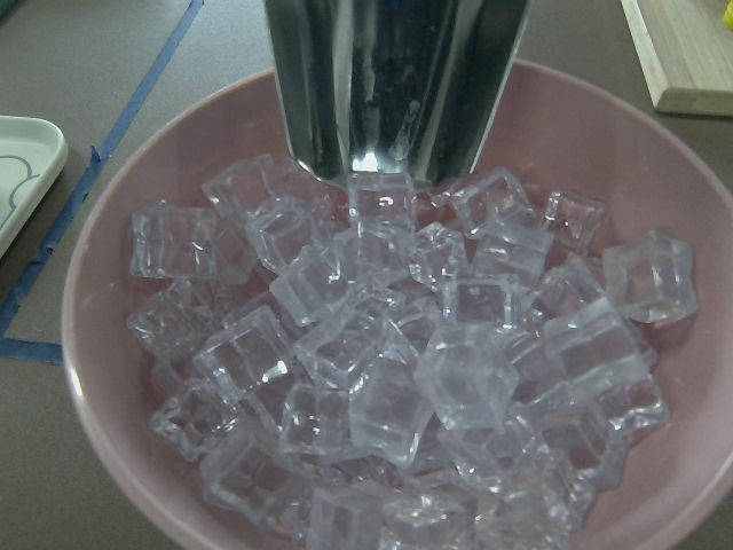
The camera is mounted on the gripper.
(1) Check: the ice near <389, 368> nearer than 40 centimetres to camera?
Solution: yes
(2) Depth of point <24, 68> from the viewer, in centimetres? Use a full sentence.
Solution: In this image, the depth of point <24, 68> is roughly 38.3 centimetres.
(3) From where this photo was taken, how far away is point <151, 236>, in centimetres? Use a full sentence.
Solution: The z-distance from the camera to point <151, 236> is 18.3 centimetres.
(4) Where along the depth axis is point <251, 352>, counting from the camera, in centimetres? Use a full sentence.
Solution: Point <251, 352> appears at a camera distance of 18.1 centimetres.
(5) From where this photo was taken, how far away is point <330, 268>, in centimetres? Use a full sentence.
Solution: The camera sees point <330, 268> at a depth of 19.7 centimetres.
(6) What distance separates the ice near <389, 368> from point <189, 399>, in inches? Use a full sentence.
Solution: Taking depth into account, the ice near <389, 368> and point <189, 399> are 2.6 inches apart.
